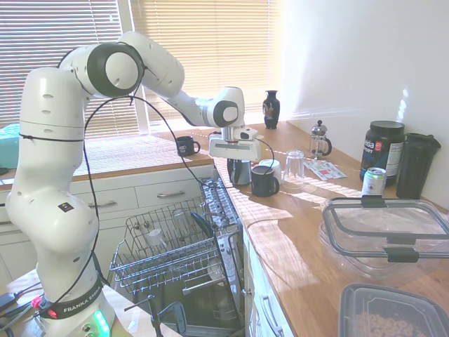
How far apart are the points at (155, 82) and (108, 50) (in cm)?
16.7
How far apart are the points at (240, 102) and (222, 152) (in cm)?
19.8
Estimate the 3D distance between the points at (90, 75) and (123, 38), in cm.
14.6
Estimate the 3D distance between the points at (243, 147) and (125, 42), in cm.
50.8
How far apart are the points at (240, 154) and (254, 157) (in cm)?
5.5
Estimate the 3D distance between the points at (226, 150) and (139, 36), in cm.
49.8
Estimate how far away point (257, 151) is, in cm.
95.8
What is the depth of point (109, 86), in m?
0.534
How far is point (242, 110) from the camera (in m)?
0.946
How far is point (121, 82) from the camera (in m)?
0.540
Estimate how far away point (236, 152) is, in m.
0.997
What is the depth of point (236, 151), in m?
0.995
